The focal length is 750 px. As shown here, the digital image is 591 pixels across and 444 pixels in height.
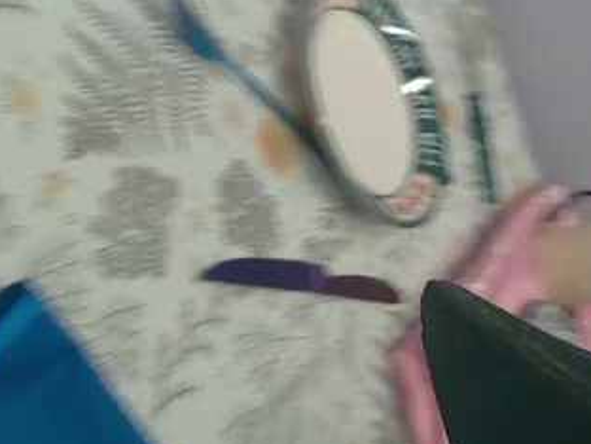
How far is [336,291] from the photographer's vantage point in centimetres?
49.5

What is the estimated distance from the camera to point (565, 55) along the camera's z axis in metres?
0.897

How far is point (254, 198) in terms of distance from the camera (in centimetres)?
44.7

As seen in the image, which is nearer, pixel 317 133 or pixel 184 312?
pixel 184 312

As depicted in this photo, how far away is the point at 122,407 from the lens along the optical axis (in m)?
0.327

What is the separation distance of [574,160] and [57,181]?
0.749 meters

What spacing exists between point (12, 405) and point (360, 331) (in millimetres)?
281

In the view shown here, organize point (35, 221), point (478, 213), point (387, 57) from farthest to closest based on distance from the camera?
point (478, 213)
point (387, 57)
point (35, 221)

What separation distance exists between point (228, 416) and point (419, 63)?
36.8 centimetres

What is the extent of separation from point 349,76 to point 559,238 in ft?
1.214

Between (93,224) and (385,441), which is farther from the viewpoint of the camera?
(385,441)

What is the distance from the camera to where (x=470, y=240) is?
71.5 cm

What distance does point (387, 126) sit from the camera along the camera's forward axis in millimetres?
594

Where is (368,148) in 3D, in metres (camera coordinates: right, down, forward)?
(0.053, -0.055, 0.563)

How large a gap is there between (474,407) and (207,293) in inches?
11.16

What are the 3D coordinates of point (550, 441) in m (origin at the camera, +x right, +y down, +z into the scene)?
(0.031, 0.027, 0.097)

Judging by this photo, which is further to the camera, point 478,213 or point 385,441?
point 478,213

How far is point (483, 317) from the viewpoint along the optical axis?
0.122 meters

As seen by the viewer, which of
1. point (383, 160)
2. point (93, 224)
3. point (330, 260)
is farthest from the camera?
point (383, 160)

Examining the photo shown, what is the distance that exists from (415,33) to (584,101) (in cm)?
30.2

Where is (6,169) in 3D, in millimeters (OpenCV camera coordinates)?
(-123, -22, 304)

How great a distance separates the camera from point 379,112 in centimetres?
58.9

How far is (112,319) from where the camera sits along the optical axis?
338 millimetres
